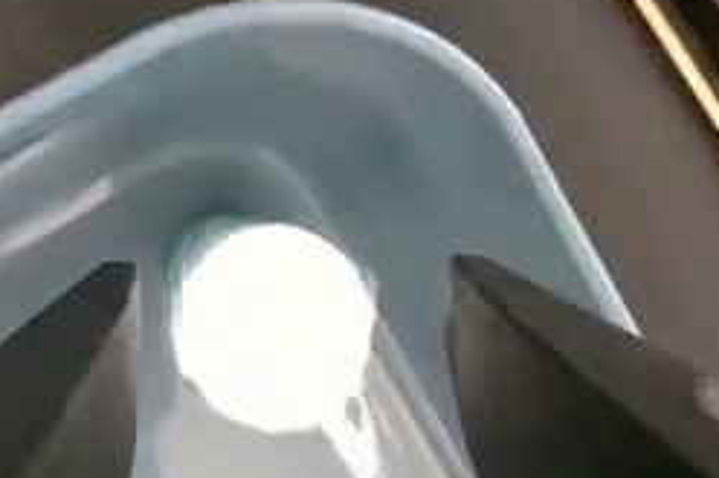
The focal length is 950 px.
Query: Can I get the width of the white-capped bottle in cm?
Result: ~2.8 cm
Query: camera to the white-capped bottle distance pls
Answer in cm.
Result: ~13.1 cm
